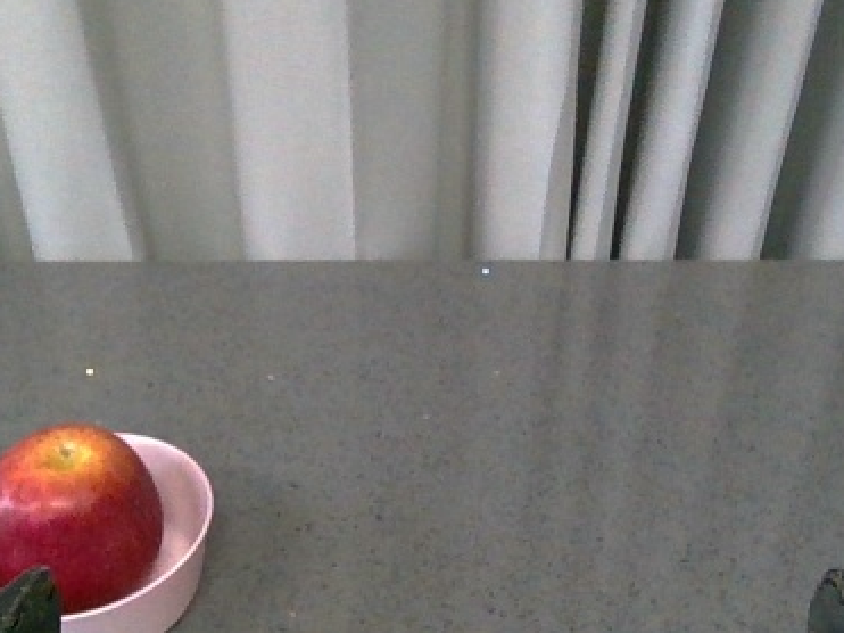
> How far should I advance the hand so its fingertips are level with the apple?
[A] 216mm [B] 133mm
A
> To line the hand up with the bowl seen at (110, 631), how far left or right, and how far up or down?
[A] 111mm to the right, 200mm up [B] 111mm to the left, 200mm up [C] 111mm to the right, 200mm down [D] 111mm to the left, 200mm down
D
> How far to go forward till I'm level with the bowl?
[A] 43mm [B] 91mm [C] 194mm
C
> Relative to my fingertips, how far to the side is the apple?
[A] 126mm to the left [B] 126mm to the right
A
